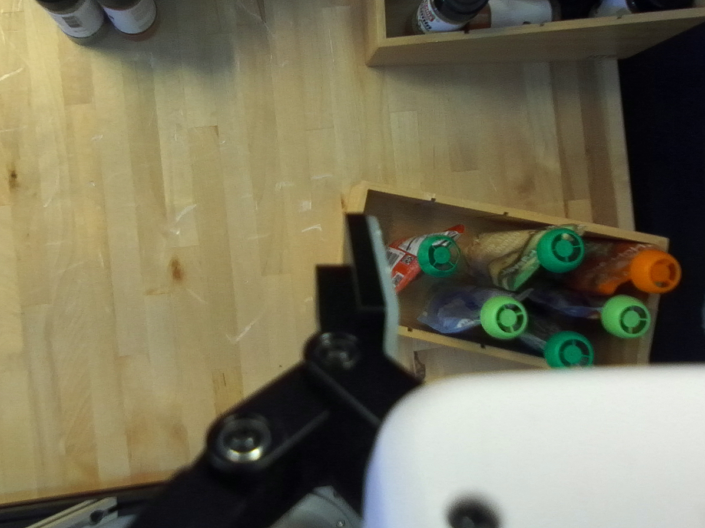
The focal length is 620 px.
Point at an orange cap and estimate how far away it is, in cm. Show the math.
Location: (655, 268)
Edges: (655, 249), (655, 293)
Size in pixels = 293 - 249 = 44 px
Actual size ≈ 3.2 cm
Depth = focal length * actual size / size in pixels = 620 * 3.2 / 44 = 45.1 cm
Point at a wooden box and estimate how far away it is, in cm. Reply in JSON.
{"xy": [560, 36], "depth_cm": 54.2}
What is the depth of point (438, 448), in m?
0.081
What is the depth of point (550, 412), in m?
0.084
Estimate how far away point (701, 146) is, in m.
0.735
